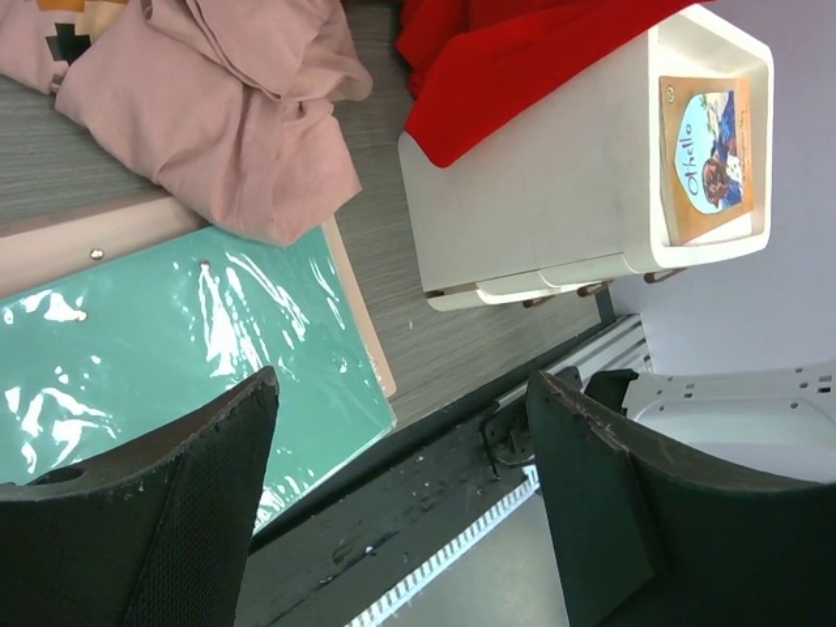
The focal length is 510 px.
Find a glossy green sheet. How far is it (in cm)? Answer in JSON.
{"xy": [114, 349], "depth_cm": 34.1}
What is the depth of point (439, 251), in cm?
52.5
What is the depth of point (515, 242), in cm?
45.1
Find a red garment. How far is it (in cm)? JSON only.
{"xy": [486, 58], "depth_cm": 41.8}
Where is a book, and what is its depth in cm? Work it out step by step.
Position in the image: (707, 124)
Endpoints: (702, 78), (709, 229)
Apparent size = sqrt((709 - 702)**2 + (229 - 78)**2) = 151 px
Real size ~ 12.8 cm
Distance from the camera = focal length * real size / apparent size = 510 * 12.8 / 151 = 43.2 cm
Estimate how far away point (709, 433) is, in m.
0.45
